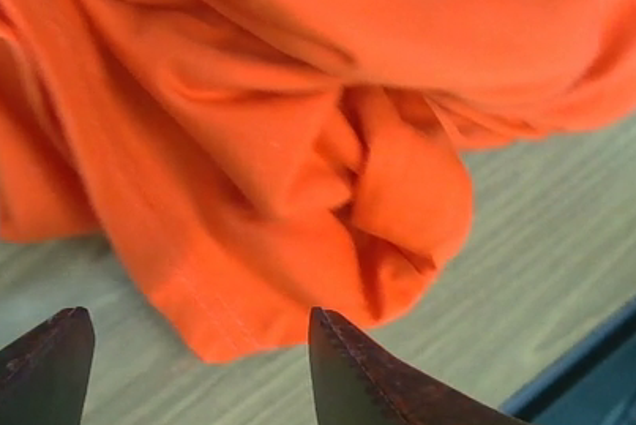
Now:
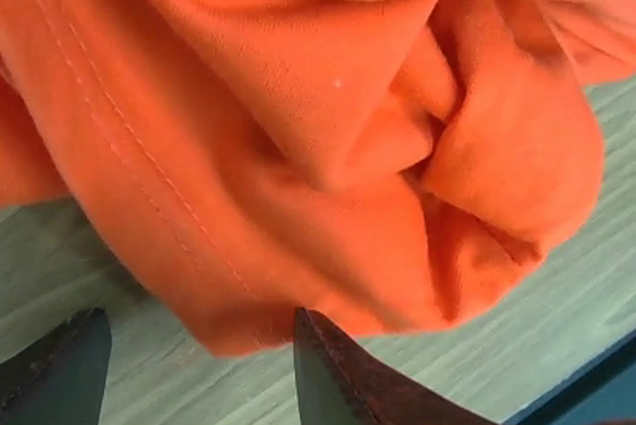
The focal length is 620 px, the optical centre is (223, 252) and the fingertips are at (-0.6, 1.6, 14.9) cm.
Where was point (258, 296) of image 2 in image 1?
[234, 310]
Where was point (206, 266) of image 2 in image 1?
[193, 283]
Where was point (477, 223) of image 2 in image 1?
[390, 246]
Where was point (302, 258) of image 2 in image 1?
[265, 277]
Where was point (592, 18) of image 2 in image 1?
[460, 101]
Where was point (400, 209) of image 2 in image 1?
[333, 238]
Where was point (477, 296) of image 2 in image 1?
[396, 301]
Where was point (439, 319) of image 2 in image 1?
[369, 319]
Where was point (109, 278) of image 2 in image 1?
[124, 297]
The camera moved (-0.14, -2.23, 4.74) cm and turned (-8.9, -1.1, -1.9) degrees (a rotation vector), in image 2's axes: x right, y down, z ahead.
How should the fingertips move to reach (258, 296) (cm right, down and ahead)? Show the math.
Same point in image 1: (234, 310)
Lens distortion: small
Without the rotation = (234, 310) rotated by (8.9, 1.1, 1.9) degrees = (246, 214)
Disparity in y = 214 - 296 = -82 px
Pixels from centre = 214 - 252 = -38 px
Depth = (focal length * move down - pixels from centre * move ahead) / disparity = (620 * (-2.23) - (-38) * 4.74) / (-82) = (-1382.6 - (-180.12)) / (-82) = -1202.48 / (-82) = 14.7 cm
Right of the camera = (x - centre x) * depth / focal length = (258 - 223) * 14.7 / 620 = 0.8 cm
Down from the camera = (y - centre y) * depth / focal length = (296 - 252) * 14.7 / 620 = 1.0 cm
Offset = (right, down, depth) - fingertips = (0.8, 1.0, 14.7) - (-0.6, 1.6, 14.9) = (1.4, -0.6, -0.2) cm
Between the fingers? yes
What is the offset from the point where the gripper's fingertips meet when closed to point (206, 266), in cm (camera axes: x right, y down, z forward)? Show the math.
Same point in image 1: (193, 283)
Lens distortion: small
Without the rotation = (193, 283) rotated by (8.9, 1.1, 1.9) degrees = (205, 186)
Disparity in y = 186 - 266 = -80 px
Pixels from centre = 186 - 252 = -66 px
Depth = (focal length * move down - pixels from centre * move ahead) / disparity = (620 * (-2.23) - (-66) * 4.74) / (-80) = (-1382.6 - (-312.84)) / (-80) = -1069.76 / (-80) = 13.4 cm
Right of the camera = (x - centre x) * depth / focal length = (206 - 223) * 13.4 / 620 = -0.4 cm
Down from the camera = (y - centre y) * depth / focal length = (266 - 252) * 13.4 / 620 = 0.3 cm
Offset = (right, down, depth) - fingertips = (-0.4, 0.3, 13.4) - (-0.6, 1.6, 14.9) = (0.2, -1.3, -1.5) cm
Between the fingers? no
